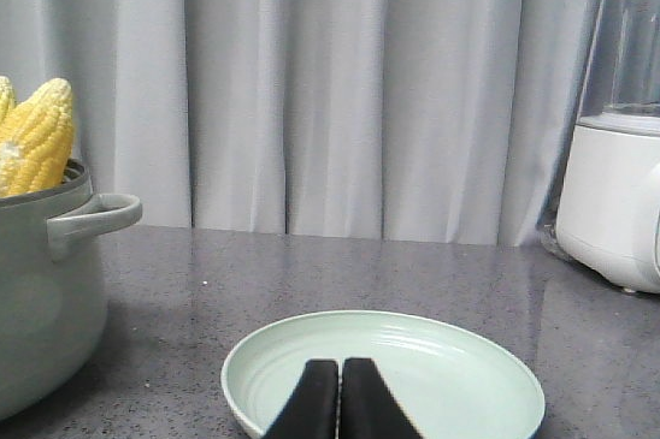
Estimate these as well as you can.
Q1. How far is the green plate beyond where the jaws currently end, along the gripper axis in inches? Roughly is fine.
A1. 9 inches

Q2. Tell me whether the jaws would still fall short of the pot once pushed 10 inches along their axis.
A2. no

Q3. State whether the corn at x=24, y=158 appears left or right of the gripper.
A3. left

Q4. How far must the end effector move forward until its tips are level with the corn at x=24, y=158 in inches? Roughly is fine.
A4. 10 inches

